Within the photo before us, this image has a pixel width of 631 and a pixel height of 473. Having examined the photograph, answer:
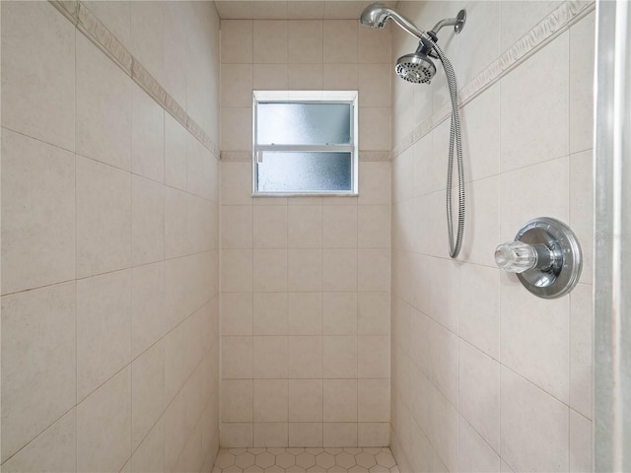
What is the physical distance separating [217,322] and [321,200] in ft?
3.30

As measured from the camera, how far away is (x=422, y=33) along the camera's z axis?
4.06ft

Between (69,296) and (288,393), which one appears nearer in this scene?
(69,296)

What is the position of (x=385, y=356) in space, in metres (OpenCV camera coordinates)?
(0.45, 0.77, 2.19)

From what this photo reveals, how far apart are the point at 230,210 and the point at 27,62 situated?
153 centimetres

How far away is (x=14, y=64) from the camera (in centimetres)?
61

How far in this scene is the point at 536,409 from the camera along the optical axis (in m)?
0.84

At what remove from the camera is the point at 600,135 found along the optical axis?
270 mm

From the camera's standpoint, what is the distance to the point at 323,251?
218cm

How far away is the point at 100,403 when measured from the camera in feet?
2.86

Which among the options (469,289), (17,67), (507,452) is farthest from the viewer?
(469,289)

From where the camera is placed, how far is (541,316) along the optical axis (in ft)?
2.70

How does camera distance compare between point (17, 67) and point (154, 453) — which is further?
point (154, 453)

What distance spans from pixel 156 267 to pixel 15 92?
27.6 inches

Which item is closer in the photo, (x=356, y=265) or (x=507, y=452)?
(x=507, y=452)

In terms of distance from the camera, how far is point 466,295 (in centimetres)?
119

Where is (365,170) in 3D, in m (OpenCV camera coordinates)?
(0.32, -0.42, 2.19)

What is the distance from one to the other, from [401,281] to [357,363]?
0.64 m

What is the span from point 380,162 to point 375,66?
24.0 inches

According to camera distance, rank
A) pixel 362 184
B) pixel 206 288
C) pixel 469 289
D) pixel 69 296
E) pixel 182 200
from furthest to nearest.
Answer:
pixel 362 184, pixel 206 288, pixel 182 200, pixel 469 289, pixel 69 296

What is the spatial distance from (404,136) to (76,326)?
1.71 metres

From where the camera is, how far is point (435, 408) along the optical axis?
4.77 ft

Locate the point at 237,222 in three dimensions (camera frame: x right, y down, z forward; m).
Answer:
(-0.50, -0.09, 2.16)
